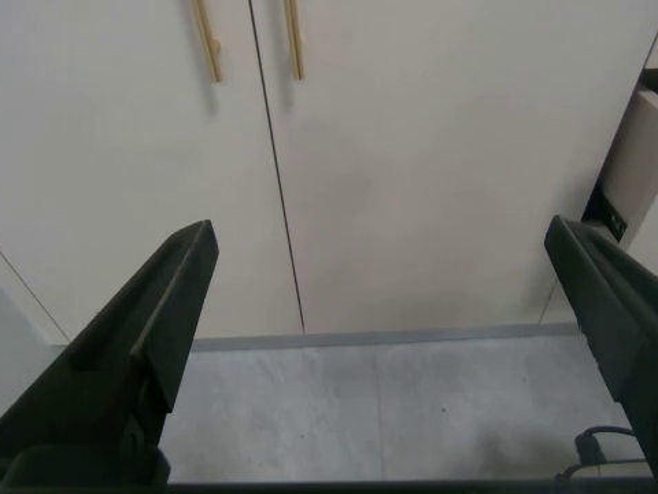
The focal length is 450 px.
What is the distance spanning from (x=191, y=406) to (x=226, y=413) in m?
0.067

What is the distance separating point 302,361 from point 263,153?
17.75 inches

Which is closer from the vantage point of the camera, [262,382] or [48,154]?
[48,154]

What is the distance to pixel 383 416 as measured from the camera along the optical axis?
0.761 metres

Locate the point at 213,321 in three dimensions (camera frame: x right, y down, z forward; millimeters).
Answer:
(-187, 121, 739)

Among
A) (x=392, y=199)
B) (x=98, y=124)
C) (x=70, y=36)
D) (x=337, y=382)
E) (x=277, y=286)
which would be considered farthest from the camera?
(x=337, y=382)

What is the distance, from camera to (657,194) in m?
0.469

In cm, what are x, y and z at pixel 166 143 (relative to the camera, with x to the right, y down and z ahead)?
(-18.1, -11.6, 51.3)

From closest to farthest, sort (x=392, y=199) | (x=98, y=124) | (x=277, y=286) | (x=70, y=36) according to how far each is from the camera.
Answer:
(x=70, y=36)
(x=98, y=124)
(x=392, y=199)
(x=277, y=286)

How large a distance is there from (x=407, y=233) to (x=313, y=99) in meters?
0.232

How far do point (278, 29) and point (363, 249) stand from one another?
0.310 metres

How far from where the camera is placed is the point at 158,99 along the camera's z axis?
1.570 ft

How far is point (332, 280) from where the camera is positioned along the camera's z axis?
0.683 m

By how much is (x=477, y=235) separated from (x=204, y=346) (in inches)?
21.13

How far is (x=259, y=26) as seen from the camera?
433 millimetres

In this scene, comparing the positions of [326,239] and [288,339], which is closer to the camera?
[326,239]

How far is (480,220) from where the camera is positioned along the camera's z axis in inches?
23.91

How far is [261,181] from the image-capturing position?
1.823 ft

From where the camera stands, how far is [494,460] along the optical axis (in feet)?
2.305

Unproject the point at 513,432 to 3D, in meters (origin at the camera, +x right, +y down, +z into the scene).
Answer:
(0.306, 0.309, 0.728)

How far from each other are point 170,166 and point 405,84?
28.2 cm

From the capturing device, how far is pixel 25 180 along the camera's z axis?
0.540 metres

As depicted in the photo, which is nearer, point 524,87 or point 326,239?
point 524,87
